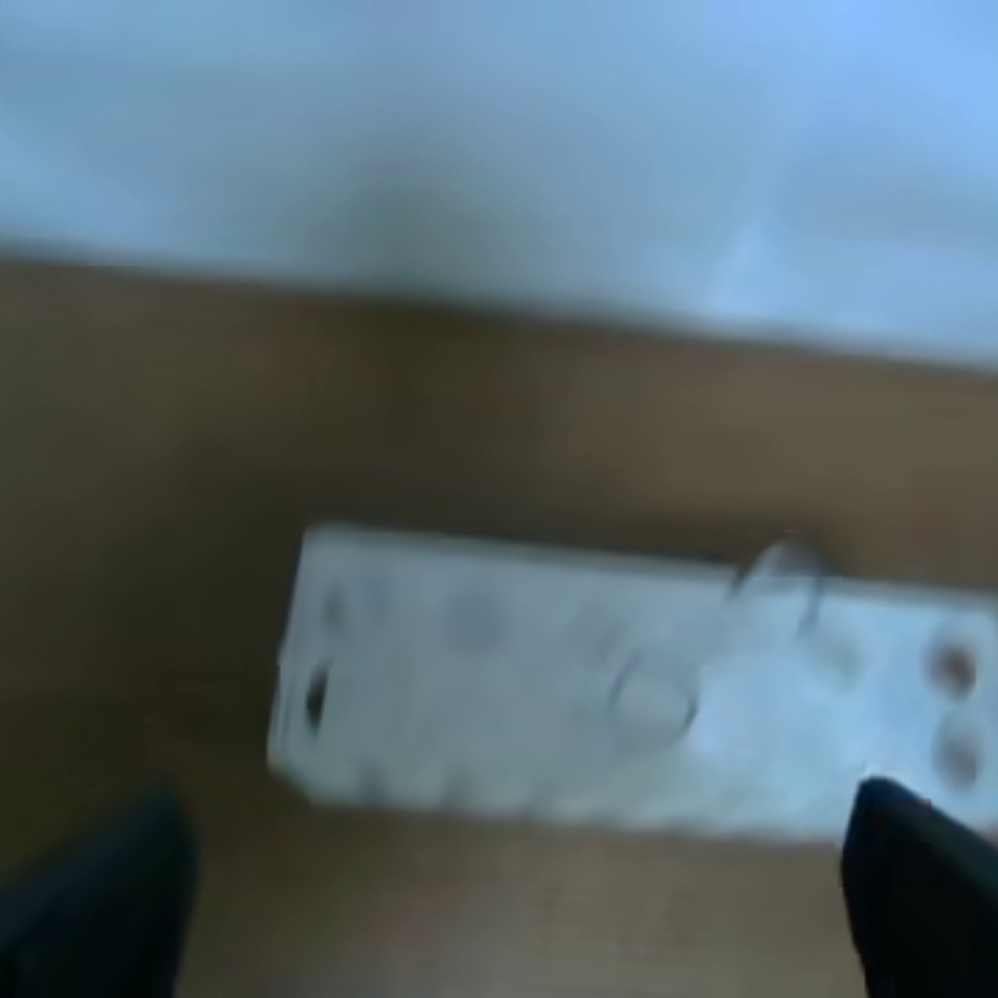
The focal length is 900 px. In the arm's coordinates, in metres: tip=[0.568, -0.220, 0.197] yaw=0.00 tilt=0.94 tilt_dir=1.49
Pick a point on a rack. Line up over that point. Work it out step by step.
Rack: at (475, 724)
Where the gripper would land: (446, 911)
Error right in the image: about 0.001 m
Error up in the image: about 0.038 m
Image right, in the arm's axes = (cos(yaw), sin(yaw)) = (cos(0.00), sin(0.00)) = (1.000, 0.000)
Image up, in the arm's axes = (-sin(yaw), cos(yaw)) = (0.000, 1.000)
Move = error right * image right + error up * image up = 0.001 * (1.000, 0.000) + 0.038 * (0.000, 1.000) = (0.001, 0.038) m
New position = tip + move = (0.568, -0.220) + (0.001, 0.038) = (0.569, -0.182) m
Length of the move = sqrt(0.001^2 + 0.038^2) = 0.038 m
Lined up already (within 0.02 m)? 0.038 >= 0.02, so no
